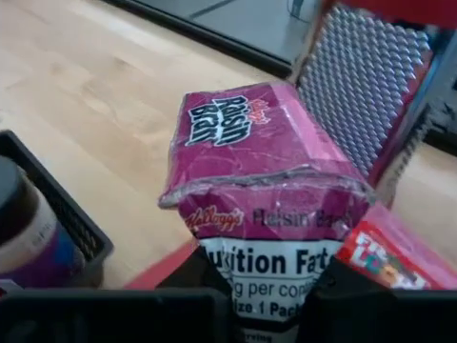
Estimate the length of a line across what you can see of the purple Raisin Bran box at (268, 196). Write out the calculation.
Real size ≈ 4.1 cm
Endpoints: (200, 245), (337, 148)
Size in the image = √((337 − 200)² + (245 − 148)²) = 168 px
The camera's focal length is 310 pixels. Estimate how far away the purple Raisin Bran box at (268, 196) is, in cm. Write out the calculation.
Depth = focal length × real size ÷ size in the image = 310 × 4.1 ÷ 168 = 7.6 cm
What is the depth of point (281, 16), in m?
2.547
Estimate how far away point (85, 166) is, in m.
0.305
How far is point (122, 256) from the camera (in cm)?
24.4
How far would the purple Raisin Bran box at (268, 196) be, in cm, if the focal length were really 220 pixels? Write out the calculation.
Depth = focal length × real size ÷ size in the image = 220 × 4.1 ÷ 168 = 5.4 cm
